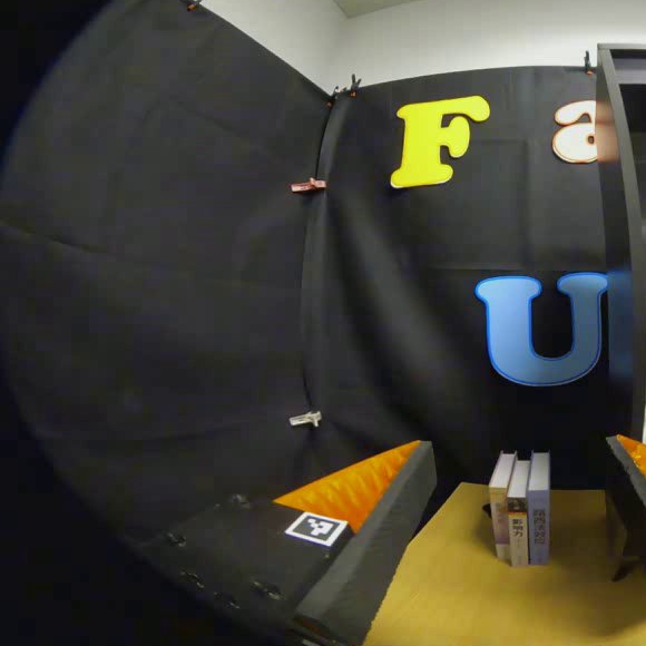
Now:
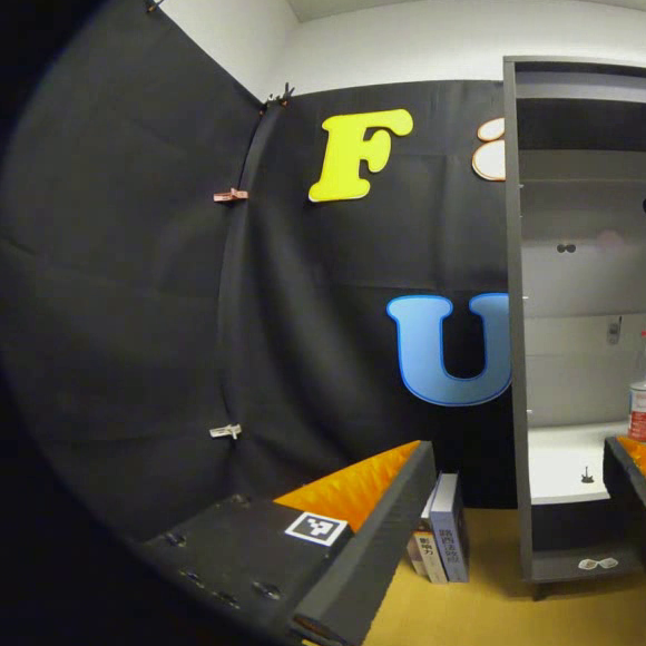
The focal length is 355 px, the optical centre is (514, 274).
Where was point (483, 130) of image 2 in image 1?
[560, 114]
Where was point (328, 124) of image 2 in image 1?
[402, 112]
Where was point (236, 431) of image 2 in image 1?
[317, 418]
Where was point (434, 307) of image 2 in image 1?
[523, 288]
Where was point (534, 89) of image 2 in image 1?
[630, 75]
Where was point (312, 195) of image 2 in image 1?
[394, 182]
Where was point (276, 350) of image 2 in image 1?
[361, 335]
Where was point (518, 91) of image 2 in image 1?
[618, 77]
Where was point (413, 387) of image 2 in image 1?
[502, 368]
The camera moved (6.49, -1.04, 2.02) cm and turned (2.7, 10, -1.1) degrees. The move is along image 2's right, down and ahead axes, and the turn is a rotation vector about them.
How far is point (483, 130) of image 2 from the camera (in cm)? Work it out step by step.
In image 1: (560, 114)
Lens distortion: too large to triangulate
Depth by eye ≈ 90.4 cm
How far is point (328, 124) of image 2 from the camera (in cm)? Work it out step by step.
In image 1: (402, 112)
Lens distortion: too large to triangulate
Depth by eye ≈ 84.6 cm
